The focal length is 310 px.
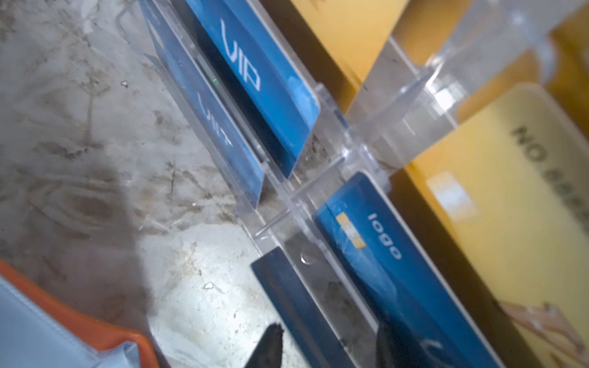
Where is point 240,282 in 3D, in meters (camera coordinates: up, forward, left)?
(-0.042, 0.150, 0.024)

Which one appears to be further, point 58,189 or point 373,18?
point 58,189

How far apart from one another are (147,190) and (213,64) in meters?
0.078

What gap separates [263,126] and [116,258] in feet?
0.375

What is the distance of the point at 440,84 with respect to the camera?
55 mm

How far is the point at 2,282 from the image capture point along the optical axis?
0.433ft

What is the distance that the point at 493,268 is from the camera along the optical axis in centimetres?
6.0

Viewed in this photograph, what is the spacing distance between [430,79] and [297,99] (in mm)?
31

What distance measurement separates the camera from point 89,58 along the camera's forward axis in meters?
0.170

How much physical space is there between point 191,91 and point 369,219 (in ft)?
0.311

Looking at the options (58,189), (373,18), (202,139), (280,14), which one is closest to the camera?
(373,18)

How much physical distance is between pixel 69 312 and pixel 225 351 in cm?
6.6

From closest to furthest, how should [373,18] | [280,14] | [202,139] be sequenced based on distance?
[373,18] → [280,14] → [202,139]

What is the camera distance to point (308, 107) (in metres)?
0.072

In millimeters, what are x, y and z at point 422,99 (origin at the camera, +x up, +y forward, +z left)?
(16, 59, -26)

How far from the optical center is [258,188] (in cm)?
11.1

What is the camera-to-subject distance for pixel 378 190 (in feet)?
0.211

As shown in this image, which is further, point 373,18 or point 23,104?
point 23,104

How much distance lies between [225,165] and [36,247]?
4.38 inches

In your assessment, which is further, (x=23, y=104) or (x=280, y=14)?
(x=23, y=104)

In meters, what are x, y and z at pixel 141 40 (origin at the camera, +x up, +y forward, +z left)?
(0.069, 0.162, 0.076)

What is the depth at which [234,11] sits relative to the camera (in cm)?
8.0

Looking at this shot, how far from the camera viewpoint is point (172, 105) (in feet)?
0.518
